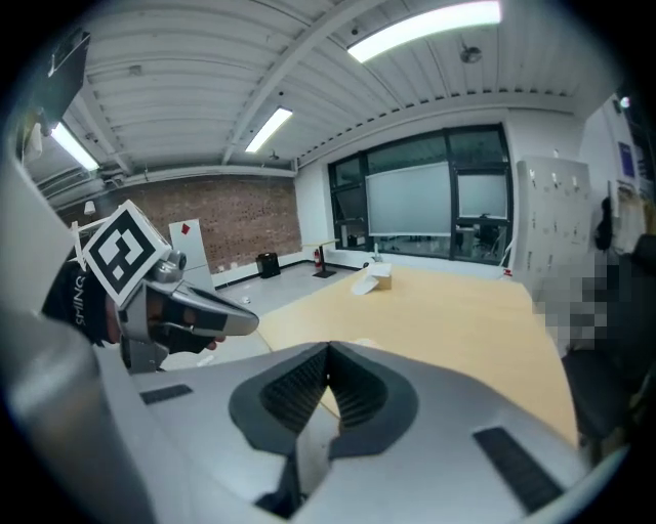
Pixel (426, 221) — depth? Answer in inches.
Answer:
92.8 in
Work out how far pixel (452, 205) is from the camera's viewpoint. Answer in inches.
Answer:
77.2 in
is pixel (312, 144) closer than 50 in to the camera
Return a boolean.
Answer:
False
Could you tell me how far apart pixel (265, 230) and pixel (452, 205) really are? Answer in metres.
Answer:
3.890 m
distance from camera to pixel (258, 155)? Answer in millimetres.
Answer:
2796 mm
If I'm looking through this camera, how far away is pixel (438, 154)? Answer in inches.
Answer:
74.0 in
